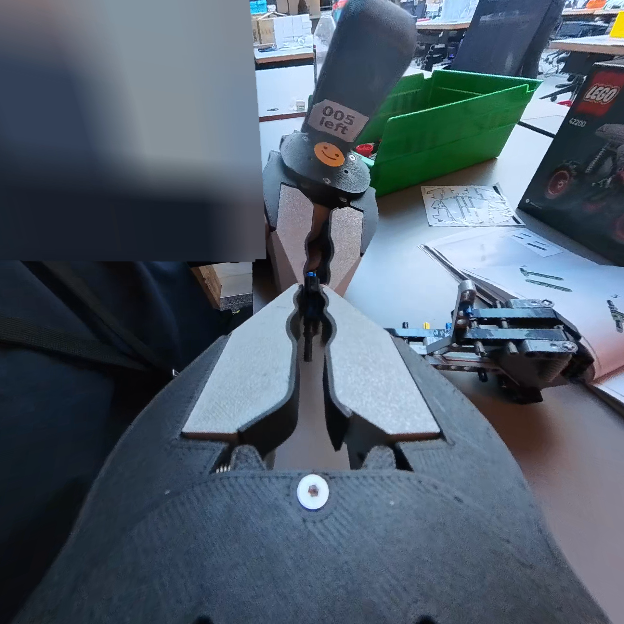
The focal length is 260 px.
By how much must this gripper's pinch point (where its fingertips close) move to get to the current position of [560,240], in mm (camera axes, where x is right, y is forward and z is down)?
(285, 147, -68)

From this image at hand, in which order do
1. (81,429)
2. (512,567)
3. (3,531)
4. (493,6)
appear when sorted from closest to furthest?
(512,567) → (3,531) → (81,429) → (493,6)

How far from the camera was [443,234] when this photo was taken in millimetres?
324

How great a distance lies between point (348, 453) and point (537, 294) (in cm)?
20.3

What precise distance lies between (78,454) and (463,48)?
2.126 metres

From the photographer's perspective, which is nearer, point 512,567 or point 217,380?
point 512,567

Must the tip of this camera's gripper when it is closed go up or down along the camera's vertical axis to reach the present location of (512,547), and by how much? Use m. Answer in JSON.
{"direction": "down", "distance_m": 0.053}

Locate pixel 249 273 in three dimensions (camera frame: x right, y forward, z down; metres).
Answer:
(-0.365, 1.527, -0.223)

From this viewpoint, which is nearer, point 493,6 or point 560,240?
point 560,240

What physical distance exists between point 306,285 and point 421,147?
1.149 feet

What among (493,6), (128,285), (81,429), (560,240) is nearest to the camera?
(81,429)

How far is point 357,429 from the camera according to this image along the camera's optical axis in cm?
6.8

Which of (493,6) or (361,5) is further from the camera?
(493,6)

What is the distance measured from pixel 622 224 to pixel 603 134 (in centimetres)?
8.9

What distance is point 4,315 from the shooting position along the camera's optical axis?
0.148m

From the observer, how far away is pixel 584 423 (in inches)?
6.76

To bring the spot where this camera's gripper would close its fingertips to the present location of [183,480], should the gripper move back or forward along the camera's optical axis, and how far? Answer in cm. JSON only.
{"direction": "back", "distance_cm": 9.8}

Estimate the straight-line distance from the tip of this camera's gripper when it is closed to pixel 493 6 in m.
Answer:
1.965

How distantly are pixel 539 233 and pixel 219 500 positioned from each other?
0.409 m

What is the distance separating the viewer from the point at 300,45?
2.872 meters

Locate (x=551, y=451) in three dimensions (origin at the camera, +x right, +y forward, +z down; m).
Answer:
(0.149, 0.163, 0.087)

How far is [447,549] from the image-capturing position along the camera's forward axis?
0.043 meters

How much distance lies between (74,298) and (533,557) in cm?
25.9

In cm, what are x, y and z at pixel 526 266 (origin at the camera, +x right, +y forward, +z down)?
(21.8, 26.6, -4.6)

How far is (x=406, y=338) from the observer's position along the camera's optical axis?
0.676 feet

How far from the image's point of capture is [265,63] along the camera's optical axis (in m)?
2.568

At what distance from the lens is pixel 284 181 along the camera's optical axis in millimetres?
186
